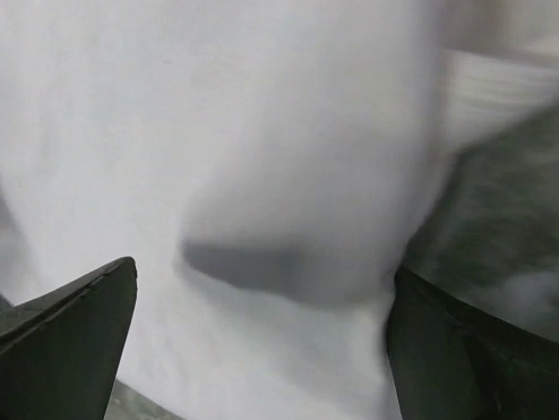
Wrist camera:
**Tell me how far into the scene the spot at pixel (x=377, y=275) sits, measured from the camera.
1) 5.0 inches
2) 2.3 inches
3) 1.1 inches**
1) 5.0 inches

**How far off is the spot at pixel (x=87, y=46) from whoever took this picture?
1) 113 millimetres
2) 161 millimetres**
2) 161 millimetres

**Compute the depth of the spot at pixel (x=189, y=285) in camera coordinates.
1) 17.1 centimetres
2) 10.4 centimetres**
1) 17.1 centimetres

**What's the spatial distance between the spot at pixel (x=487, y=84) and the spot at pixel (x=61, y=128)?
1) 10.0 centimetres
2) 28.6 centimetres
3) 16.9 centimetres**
3) 16.9 centimetres

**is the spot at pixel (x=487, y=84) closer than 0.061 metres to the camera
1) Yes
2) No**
2) No

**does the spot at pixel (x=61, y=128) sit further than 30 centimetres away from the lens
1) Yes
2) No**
2) No

